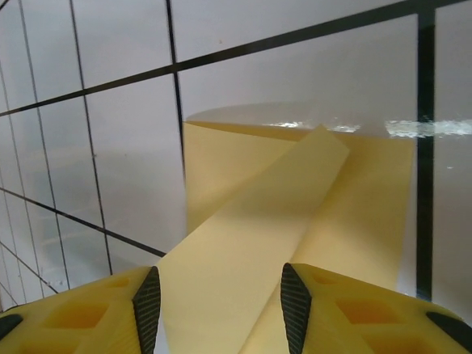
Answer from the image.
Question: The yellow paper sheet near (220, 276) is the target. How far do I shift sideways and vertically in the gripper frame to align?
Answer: Right: 0.1 centimetres, then down: 4.1 centimetres.

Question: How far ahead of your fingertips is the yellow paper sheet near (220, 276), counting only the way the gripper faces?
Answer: 4.1 centimetres.

